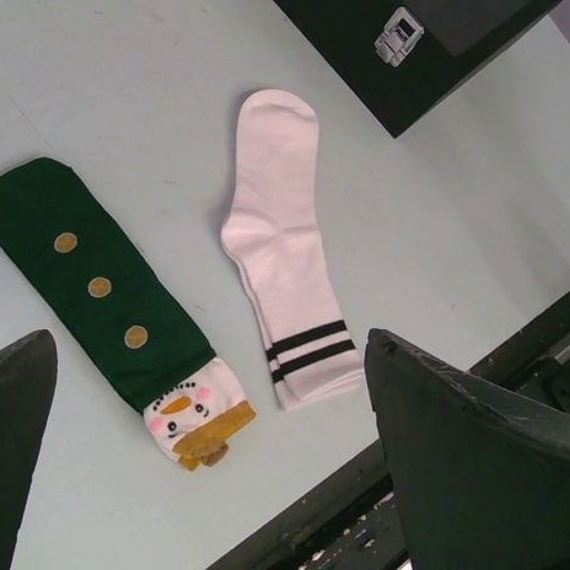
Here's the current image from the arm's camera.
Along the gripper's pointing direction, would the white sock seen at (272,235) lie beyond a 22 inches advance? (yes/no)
no

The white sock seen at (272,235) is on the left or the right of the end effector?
Pretty sure it's right.

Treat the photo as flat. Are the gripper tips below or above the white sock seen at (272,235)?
The gripper tips appear below the white sock seen at (272,235) in the photo.

